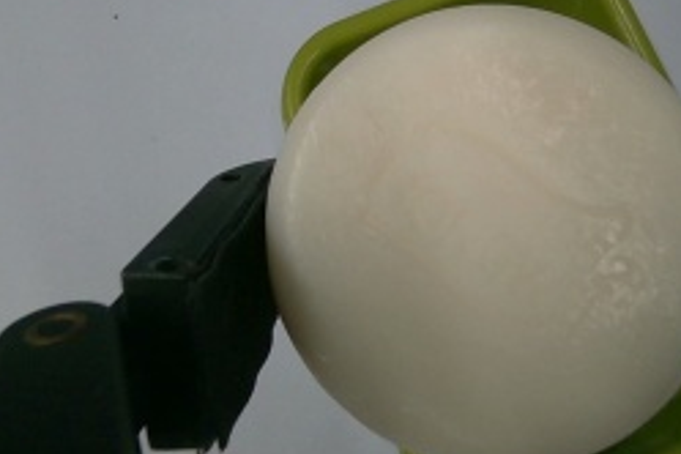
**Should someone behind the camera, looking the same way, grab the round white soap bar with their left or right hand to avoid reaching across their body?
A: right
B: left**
A

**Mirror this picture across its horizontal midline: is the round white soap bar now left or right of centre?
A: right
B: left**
A

